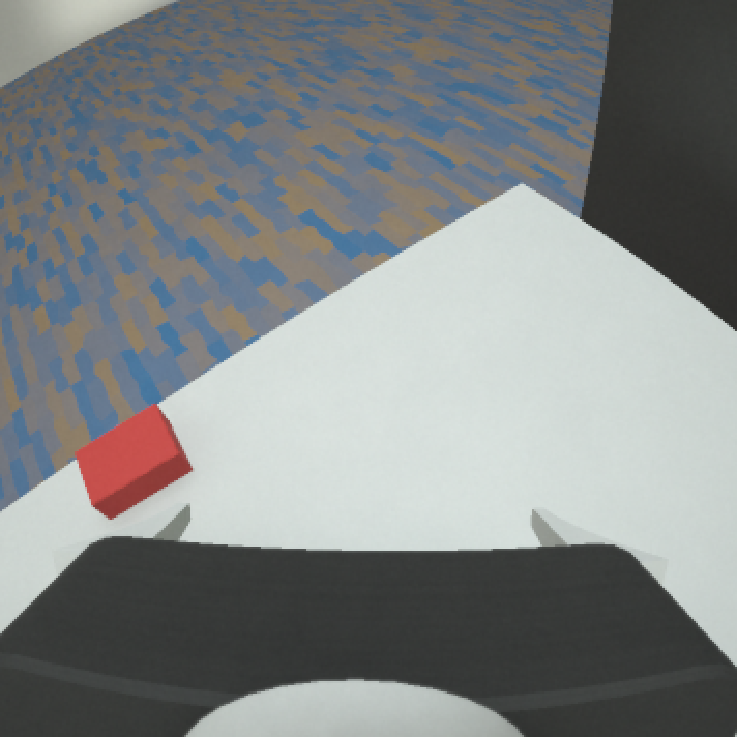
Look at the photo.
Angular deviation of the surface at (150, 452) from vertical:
90°
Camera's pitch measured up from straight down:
36°
